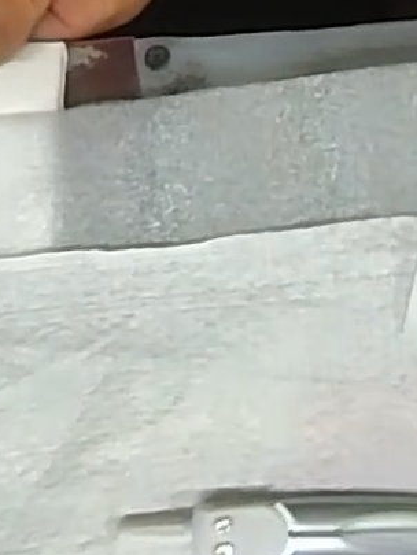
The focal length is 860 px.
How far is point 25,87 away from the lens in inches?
9.36

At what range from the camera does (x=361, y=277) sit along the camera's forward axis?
219 millimetres

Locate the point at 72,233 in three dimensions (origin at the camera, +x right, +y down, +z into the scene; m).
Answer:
(-0.036, -0.012, 0.232)

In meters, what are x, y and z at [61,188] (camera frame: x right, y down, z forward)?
(-0.039, -0.024, 0.232)

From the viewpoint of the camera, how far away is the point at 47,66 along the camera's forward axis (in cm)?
23.8

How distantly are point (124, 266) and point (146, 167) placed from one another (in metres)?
0.027

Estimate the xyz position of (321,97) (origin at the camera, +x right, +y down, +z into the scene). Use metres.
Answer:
(0.028, -0.045, 0.210)

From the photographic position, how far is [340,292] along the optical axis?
220 millimetres

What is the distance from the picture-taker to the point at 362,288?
0.219m

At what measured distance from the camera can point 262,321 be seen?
0.223 m

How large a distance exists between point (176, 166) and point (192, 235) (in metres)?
0.018

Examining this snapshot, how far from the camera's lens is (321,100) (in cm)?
21.0

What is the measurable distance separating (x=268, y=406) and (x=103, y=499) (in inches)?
1.90

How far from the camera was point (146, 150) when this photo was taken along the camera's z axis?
0.222m

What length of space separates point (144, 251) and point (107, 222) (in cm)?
1.3

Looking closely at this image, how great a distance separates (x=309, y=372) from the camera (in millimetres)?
225

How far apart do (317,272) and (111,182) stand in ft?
0.194
